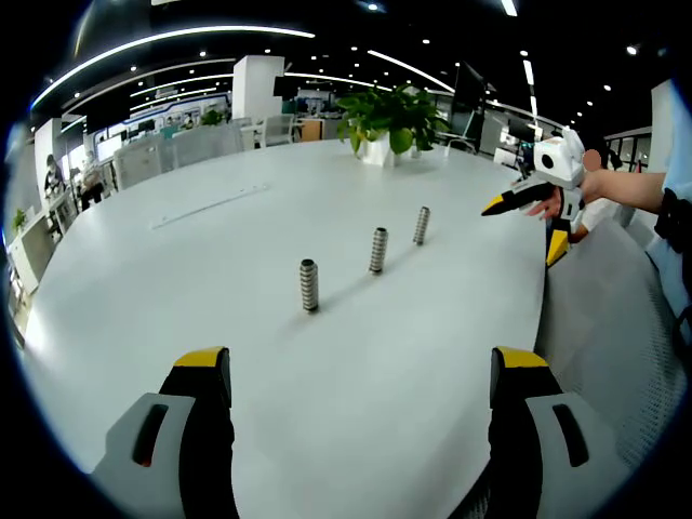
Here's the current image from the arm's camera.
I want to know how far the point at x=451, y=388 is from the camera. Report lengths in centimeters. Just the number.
16
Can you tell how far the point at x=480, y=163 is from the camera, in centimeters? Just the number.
119
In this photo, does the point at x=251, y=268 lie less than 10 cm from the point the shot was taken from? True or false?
False.
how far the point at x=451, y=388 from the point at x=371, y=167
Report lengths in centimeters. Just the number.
69
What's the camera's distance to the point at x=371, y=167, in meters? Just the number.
0.72
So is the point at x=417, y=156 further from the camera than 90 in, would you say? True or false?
False.
